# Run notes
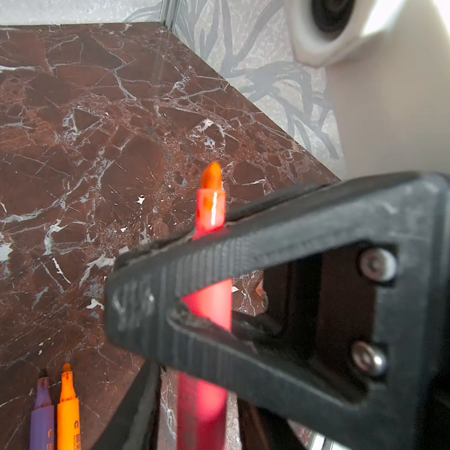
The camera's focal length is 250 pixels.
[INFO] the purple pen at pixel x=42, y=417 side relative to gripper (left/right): Left
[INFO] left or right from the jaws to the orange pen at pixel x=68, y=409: Left
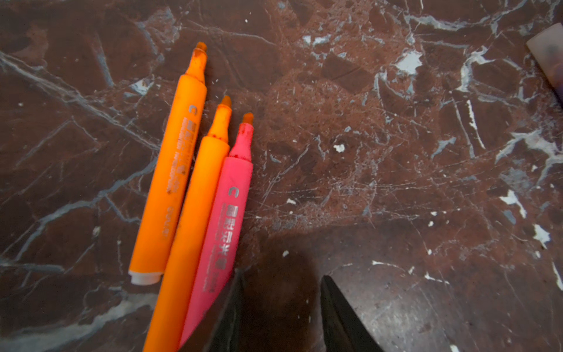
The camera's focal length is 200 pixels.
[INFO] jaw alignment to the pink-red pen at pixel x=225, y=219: 2.5 centimeters to the left; 2.9 centimeters up
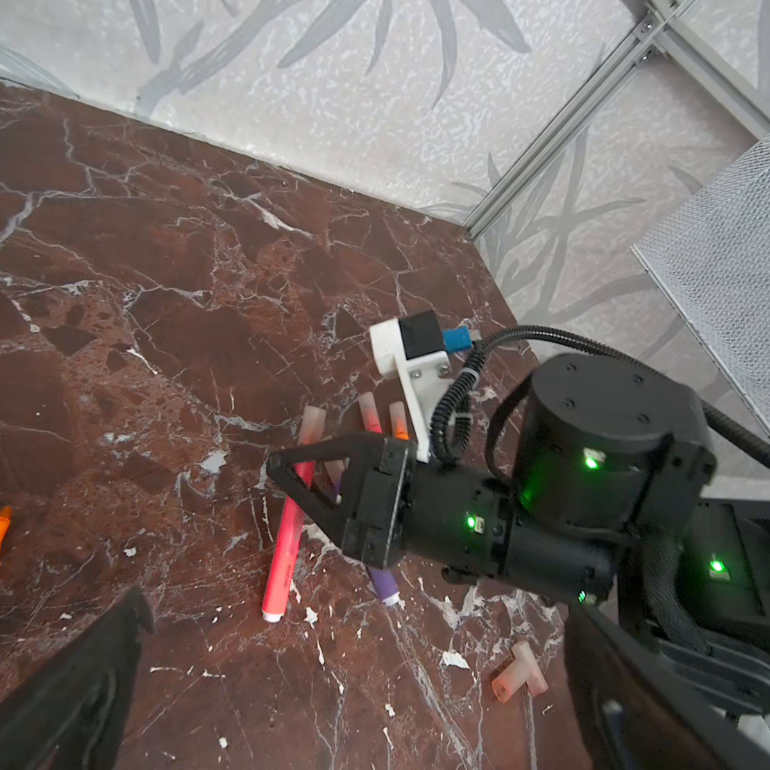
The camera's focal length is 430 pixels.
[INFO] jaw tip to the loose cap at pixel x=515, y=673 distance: 35.2 centimeters
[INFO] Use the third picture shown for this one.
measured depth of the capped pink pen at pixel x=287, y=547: 30.3 centimeters
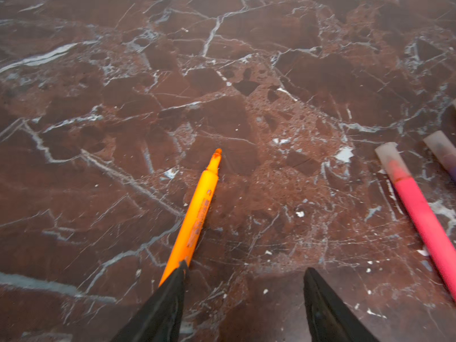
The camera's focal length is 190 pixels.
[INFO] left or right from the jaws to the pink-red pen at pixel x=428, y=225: Right
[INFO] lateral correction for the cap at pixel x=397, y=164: Right
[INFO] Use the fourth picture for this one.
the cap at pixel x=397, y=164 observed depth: 18.0 centimeters
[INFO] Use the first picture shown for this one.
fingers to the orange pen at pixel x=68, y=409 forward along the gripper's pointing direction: 5.4 centimeters
